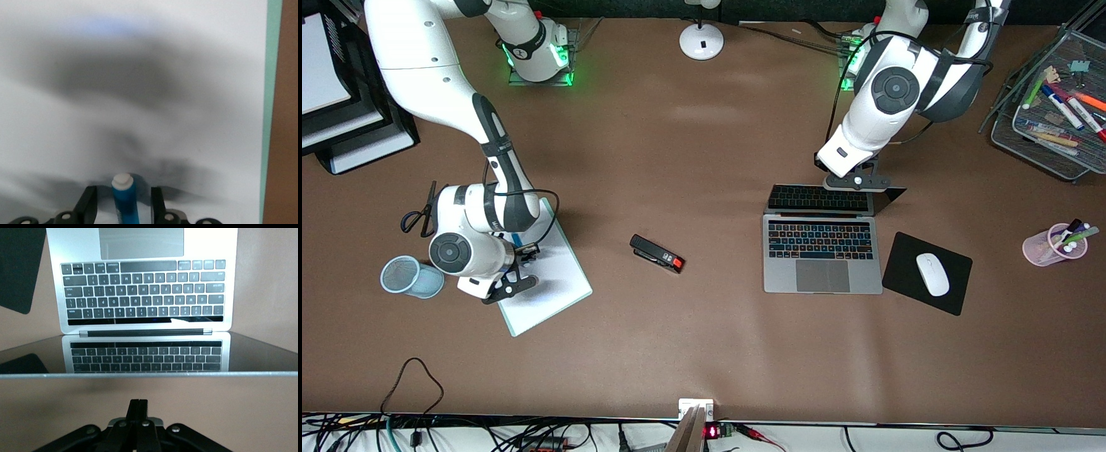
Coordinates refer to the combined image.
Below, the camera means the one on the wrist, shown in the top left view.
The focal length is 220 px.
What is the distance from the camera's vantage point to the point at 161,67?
5.28 inches

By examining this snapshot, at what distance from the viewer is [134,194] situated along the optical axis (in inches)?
5.83

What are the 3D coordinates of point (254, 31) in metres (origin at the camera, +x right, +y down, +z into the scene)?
(0.061, -0.047, 0.131)

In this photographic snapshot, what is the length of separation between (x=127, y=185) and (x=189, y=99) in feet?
0.23

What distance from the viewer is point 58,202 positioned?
0.530 ft

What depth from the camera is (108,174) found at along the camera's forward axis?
155 millimetres

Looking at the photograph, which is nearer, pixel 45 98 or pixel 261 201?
pixel 45 98

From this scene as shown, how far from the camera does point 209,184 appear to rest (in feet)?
0.53

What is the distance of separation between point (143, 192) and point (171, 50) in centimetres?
10.4

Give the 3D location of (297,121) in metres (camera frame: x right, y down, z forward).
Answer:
(0.102, 0.007, 0.151)

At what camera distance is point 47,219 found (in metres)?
0.17

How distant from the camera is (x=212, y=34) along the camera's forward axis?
130mm

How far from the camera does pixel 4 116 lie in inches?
5.47

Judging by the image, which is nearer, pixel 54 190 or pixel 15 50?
pixel 15 50

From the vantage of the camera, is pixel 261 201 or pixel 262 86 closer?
pixel 262 86

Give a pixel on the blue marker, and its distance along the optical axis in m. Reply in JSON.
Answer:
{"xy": [126, 213], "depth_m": 0.148}

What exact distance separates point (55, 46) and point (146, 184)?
0.11 m

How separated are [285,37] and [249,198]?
11.6 cm
